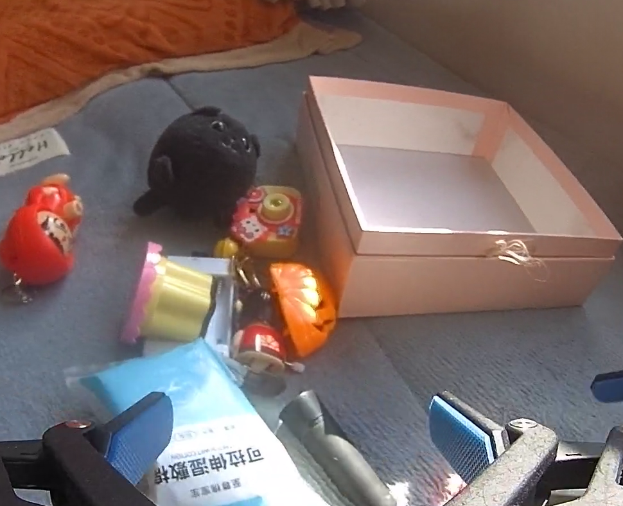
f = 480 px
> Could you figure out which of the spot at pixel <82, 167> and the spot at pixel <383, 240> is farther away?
The spot at pixel <82, 167>
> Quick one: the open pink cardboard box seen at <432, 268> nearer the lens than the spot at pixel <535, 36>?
Yes
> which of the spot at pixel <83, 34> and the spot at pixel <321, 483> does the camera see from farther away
The spot at pixel <83, 34>
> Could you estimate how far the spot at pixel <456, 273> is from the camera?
Around 27.4 centimeters
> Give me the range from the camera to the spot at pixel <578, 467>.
Around 7.7 centimeters
